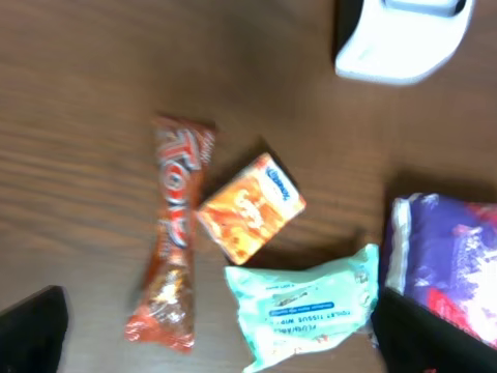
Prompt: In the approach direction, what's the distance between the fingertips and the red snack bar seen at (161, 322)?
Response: 0.106 metres

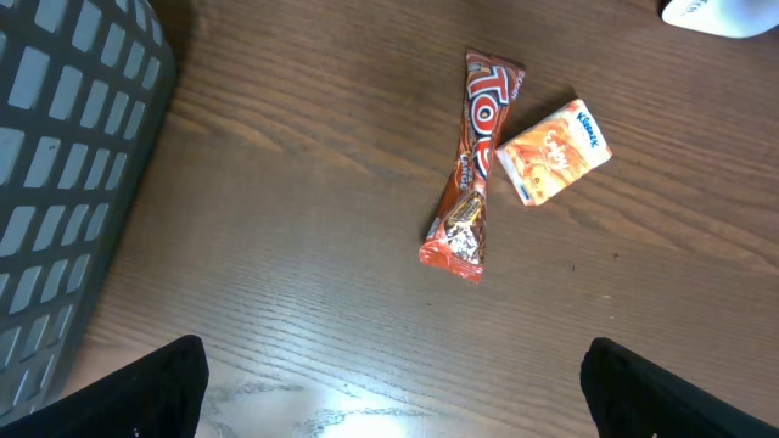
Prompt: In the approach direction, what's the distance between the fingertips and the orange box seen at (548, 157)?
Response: 0.220 metres

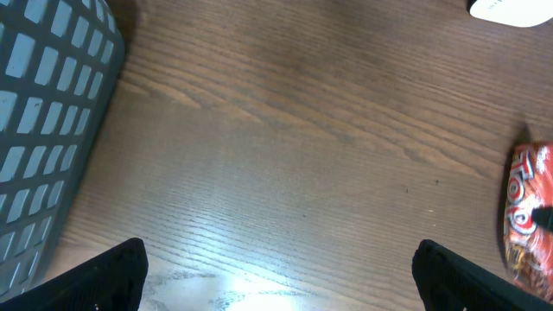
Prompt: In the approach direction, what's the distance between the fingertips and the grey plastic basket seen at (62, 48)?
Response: 0.146 metres

